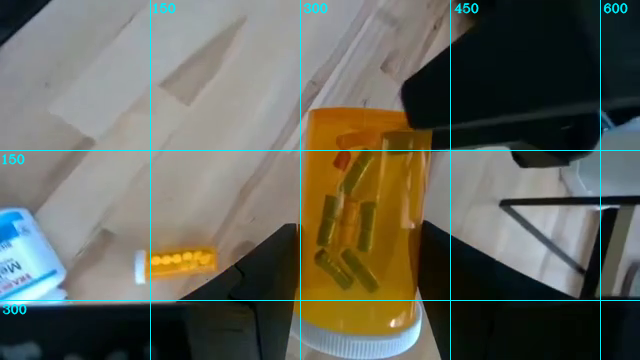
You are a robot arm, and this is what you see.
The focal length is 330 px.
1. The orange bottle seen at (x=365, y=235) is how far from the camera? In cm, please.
Estimated at 9.1 cm.
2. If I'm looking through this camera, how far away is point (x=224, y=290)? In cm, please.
Point (x=224, y=290) sits about 6.3 cm away.
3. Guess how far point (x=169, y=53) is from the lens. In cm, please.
The camera is 29.5 cm from point (x=169, y=53).
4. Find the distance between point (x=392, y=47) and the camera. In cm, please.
I'd say 39.2 cm.
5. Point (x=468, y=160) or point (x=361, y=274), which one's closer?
Closer: point (x=361, y=274)
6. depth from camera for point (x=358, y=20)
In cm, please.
Point (x=358, y=20) sits about 37.7 cm away.
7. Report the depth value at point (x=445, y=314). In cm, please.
Close to 8.0 cm.
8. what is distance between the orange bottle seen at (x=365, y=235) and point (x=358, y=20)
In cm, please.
roughly 35.2 cm
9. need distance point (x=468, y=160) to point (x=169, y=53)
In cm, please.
approx 36.5 cm
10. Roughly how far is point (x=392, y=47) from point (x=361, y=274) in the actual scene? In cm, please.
Looks like 36.3 cm.
